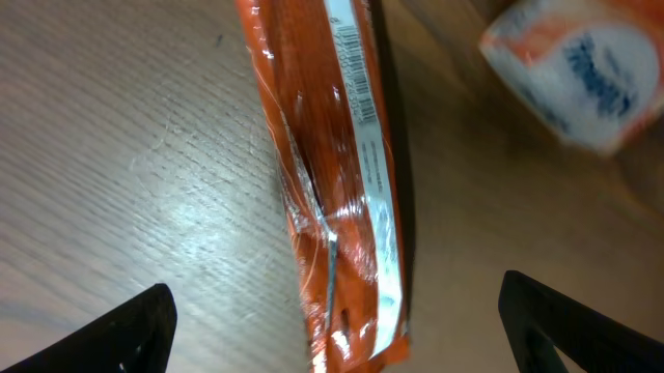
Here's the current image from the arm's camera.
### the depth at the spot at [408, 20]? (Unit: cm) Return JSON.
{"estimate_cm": 12.2}

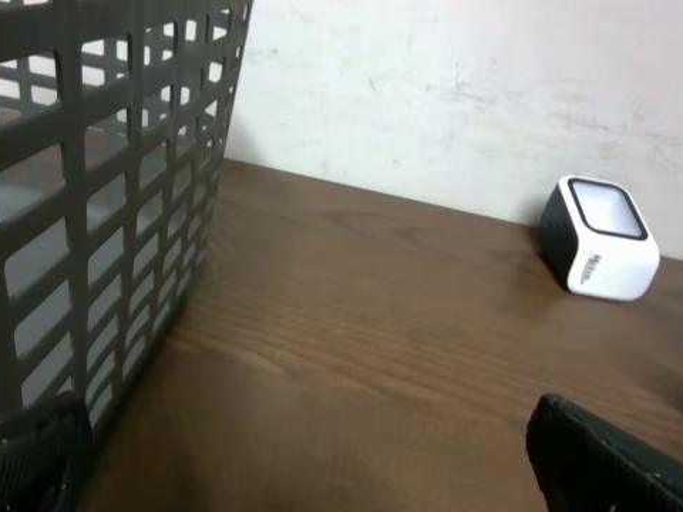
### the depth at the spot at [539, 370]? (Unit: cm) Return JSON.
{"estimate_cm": 38.6}

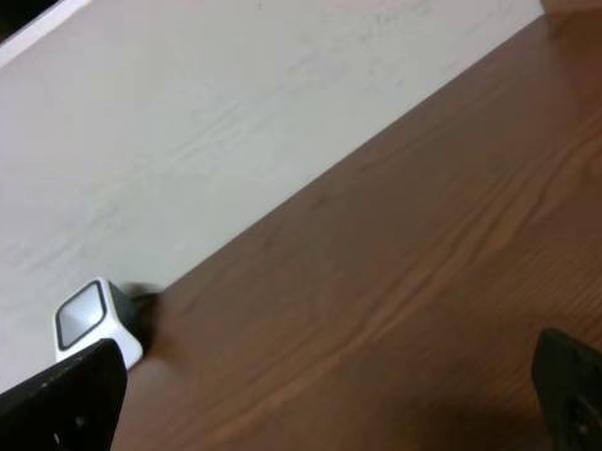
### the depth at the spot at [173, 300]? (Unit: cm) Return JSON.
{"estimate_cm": 59.0}

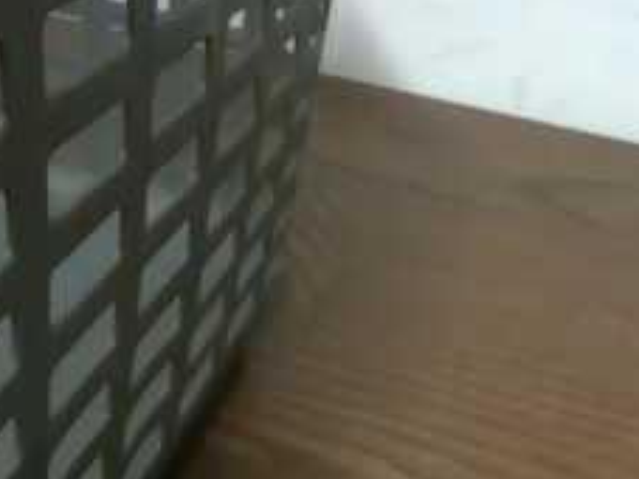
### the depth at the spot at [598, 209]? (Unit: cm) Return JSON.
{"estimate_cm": 50.9}

